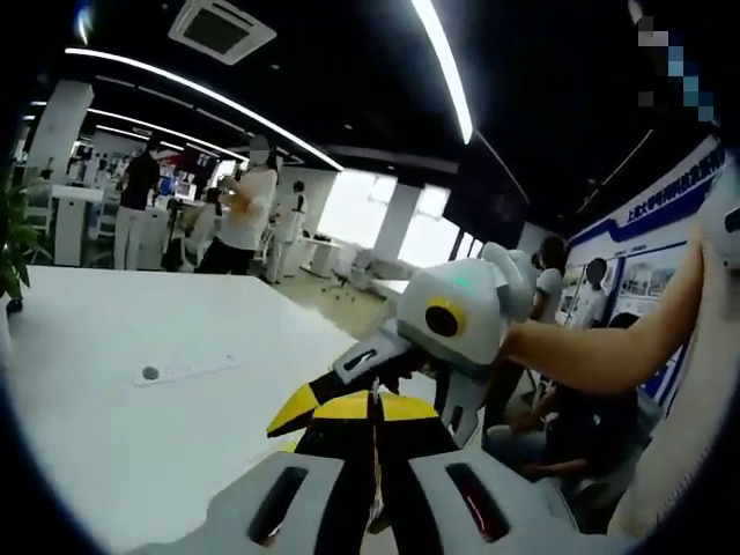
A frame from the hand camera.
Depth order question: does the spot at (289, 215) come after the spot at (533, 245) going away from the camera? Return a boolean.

false

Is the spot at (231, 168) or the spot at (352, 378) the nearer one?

spot at (352, 378)

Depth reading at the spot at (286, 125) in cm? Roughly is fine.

378

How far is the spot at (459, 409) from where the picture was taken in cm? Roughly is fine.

14

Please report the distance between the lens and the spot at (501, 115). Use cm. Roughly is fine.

191

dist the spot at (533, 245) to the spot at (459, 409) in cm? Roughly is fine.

485

